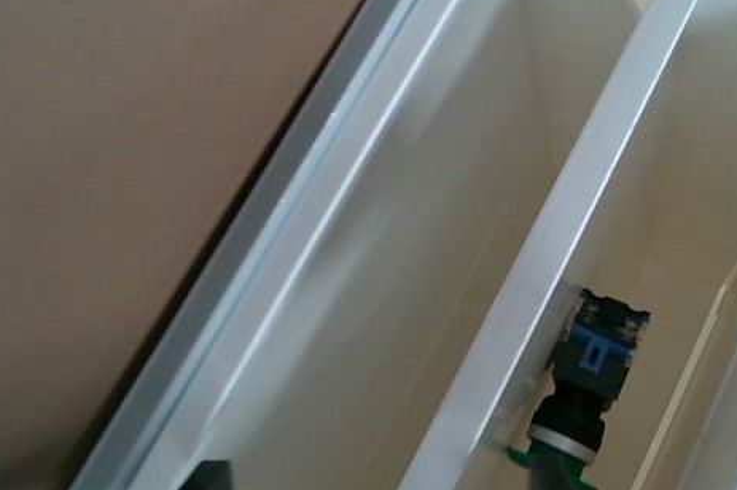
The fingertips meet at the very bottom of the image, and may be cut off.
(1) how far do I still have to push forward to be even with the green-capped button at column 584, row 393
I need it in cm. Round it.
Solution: Roughly 9 centimetres
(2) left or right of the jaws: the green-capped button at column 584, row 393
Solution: Right
